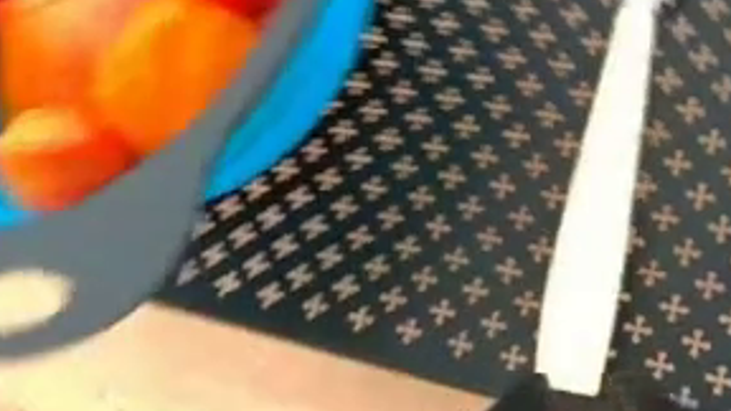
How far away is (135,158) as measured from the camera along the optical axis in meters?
0.230

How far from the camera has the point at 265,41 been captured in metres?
0.187

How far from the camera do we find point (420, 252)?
0.812 ft

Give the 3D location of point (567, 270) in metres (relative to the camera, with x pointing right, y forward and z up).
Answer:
(0.058, 0.228, -0.018)

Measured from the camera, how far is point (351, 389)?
1.290ft

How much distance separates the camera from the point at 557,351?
223 mm

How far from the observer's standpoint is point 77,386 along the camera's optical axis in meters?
0.454

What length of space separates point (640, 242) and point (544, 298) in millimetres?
31

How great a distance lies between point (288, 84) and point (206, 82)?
1.07 inches

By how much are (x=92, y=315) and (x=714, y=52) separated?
176mm

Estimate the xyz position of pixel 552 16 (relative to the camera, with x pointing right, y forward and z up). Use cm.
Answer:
(5.7, 24.8, 5.7)

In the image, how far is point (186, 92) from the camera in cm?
21.3

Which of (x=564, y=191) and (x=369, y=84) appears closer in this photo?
(x=564, y=191)

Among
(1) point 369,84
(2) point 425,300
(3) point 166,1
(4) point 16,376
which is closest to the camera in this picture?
(3) point 166,1

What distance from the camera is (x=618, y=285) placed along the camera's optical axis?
0.221 meters

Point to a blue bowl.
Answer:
(283, 92)

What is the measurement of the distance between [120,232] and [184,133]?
0.026 metres

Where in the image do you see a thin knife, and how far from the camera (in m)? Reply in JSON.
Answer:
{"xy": [623, 135], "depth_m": 0.230}

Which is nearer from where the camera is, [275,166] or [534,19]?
[534,19]
